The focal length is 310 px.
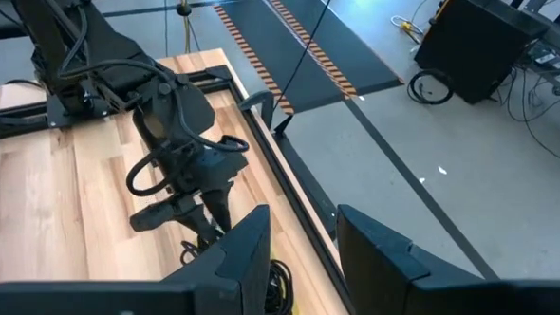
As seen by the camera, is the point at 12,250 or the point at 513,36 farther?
the point at 513,36

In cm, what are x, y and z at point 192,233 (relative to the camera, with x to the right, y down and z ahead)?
(-16.9, 14.7, 59.1)

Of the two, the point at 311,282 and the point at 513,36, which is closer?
the point at 311,282

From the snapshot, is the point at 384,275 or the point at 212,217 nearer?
the point at 384,275

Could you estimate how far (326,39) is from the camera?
2.74m

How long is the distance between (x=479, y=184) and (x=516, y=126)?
2.492 feet

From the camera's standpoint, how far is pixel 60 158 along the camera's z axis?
25.79 inches

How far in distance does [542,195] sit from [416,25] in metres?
1.98

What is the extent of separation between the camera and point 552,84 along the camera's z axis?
2.66 meters

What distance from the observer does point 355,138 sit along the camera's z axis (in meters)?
2.03

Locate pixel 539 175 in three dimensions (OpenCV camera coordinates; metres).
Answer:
(1.704, 0.116, 2.028)

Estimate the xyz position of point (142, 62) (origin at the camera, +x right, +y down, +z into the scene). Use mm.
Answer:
(-167, -116, 375)

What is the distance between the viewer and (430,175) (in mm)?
1912

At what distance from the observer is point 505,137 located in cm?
221.8

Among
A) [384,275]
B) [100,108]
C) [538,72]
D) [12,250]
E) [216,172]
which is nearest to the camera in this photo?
[384,275]

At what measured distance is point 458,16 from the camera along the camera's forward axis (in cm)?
222.4

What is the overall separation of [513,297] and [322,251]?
1.915 ft

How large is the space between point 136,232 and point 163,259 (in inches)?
3.06

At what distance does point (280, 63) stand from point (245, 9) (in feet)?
2.74

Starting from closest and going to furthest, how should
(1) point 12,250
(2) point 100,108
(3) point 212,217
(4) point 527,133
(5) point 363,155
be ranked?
(3) point 212,217, (1) point 12,250, (2) point 100,108, (5) point 363,155, (4) point 527,133

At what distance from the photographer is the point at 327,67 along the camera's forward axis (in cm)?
247.0

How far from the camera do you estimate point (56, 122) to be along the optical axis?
68.3cm

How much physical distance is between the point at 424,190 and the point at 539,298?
198.7 cm
